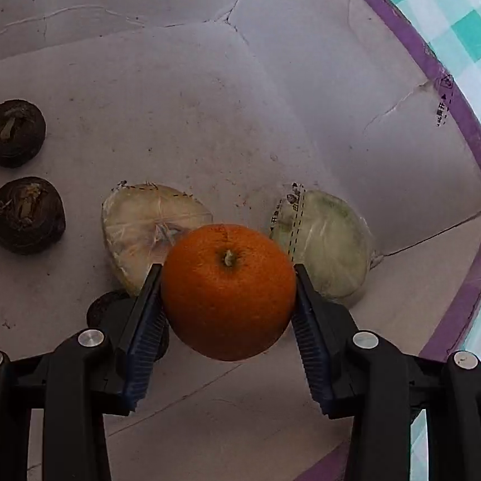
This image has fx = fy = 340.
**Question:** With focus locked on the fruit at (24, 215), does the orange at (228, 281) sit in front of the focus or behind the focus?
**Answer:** In front of the focus

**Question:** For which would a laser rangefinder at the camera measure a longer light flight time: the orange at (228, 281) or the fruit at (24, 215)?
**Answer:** The fruit

